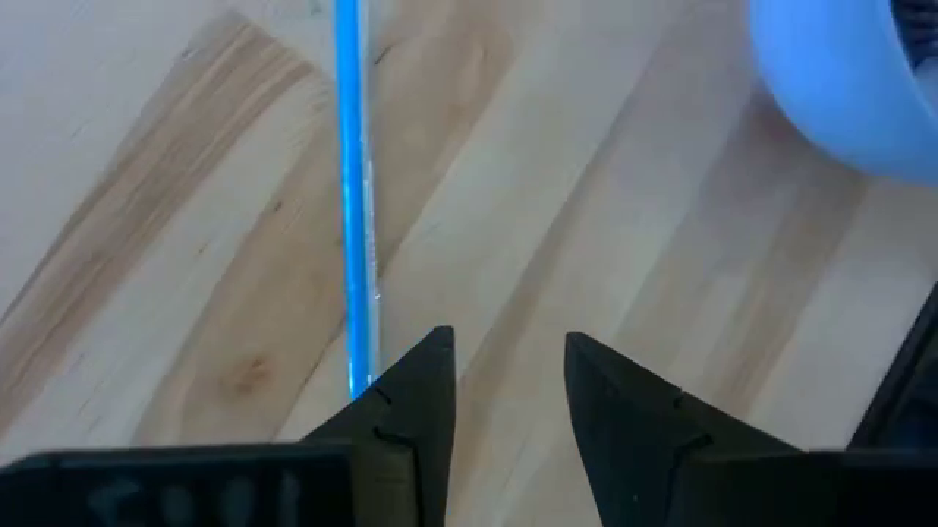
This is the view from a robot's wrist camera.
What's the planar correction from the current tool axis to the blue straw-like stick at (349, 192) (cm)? 5.1 centimeters left / 2.5 centimeters up.
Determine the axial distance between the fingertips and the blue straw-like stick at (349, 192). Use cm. Approx. 5.8 centimeters.
